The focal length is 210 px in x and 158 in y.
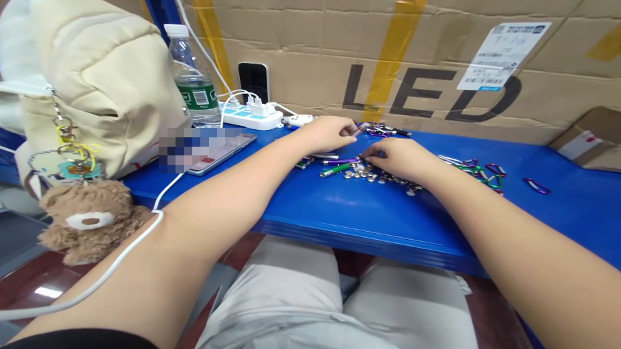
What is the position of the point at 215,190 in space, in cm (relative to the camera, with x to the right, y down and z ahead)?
(-9.6, 2.1, 20.9)

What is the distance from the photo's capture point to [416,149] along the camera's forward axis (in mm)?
282

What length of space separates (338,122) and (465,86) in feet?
1.018

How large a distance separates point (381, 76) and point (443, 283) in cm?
57.9

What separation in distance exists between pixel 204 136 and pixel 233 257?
2.776ft

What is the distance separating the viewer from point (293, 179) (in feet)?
1.063

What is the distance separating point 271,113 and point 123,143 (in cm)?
29.6

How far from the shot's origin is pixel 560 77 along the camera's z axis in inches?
15.27

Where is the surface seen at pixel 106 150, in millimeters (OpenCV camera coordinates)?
(-233, -37, 231)

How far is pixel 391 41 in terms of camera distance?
38.4 centimetres

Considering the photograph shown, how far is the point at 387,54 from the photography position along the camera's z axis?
1.325ft

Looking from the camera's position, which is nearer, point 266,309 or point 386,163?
point 386,163

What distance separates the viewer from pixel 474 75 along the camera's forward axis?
15.86 inches

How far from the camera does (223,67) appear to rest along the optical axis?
477mm

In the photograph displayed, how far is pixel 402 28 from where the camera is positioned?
36.7 cm

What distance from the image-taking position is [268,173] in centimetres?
23.8

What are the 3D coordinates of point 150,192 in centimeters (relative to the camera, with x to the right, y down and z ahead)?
(-26.4, 4.0, 33.6)

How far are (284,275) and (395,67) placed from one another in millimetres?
577

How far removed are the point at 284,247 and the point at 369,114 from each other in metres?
0.457
